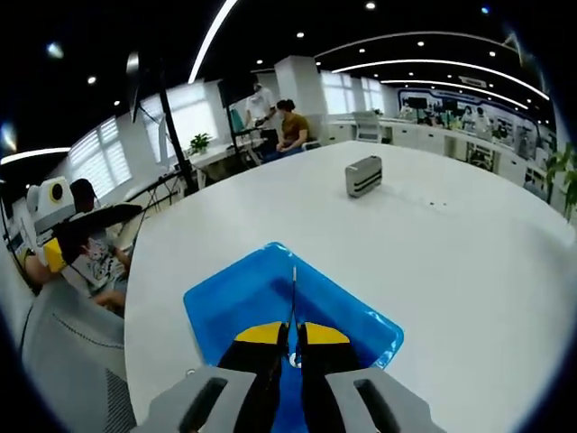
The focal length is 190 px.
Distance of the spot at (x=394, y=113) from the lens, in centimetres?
about 532.0 centimetres
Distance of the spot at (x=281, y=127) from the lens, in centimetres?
about 196.3 centimetres
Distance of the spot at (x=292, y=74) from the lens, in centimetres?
about 260.6 centimetres
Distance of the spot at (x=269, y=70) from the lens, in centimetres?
about 325.2 centimetres
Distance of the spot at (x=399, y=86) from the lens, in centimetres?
about 433.3 centimetres
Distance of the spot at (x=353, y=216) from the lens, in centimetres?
about 32.6 centimetres
